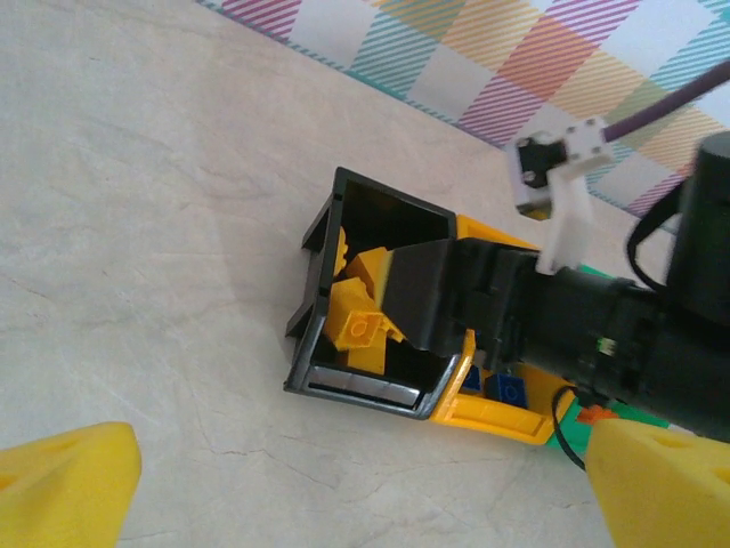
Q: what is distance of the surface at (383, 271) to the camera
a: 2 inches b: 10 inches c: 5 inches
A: b
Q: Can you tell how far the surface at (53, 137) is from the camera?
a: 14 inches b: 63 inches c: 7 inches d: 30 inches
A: a
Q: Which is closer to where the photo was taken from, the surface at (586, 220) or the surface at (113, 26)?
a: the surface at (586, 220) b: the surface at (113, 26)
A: a
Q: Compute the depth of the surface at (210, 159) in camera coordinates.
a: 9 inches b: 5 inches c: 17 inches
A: c
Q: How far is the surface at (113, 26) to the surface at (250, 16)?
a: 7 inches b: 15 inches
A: a
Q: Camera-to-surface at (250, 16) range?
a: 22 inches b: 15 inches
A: a
